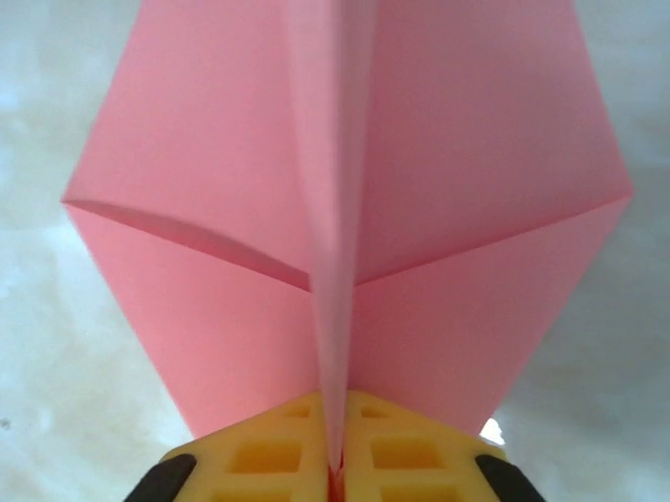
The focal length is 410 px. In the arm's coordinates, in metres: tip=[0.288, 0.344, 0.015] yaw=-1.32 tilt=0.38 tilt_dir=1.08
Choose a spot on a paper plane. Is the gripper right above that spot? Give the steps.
Paper plane: at (450, 188)
Where the gripper would land: (344, 397)
Offset right in the image ≈ 0.022 m
Offset up in the image ≈ 0.050 m
Image right, in the arm's axes = (cos(yaw), sin(yaw)) = (cos(-1.32), sin(-1.32)) = (0.248, -0.969)
Image up, in the arm's axes = (-sin(yaw), cos(yaw)) = (0.969, 0.248)
Move = offset right × image right + offset up × image up = 0.022 × (0.248, -0.969) + 0.050 × (0.969, 0.248) = (0.054, -0.009) m
Goal = tip + move = (0.288, 0.344) + (0.054, -0.009) = (0.342, 0.335) m
Length of the move = √(0.054² + (-0.009)²) = 0.055 m
Lined up (within 0.02 m)? 0.055 ≥ 0.02, so no
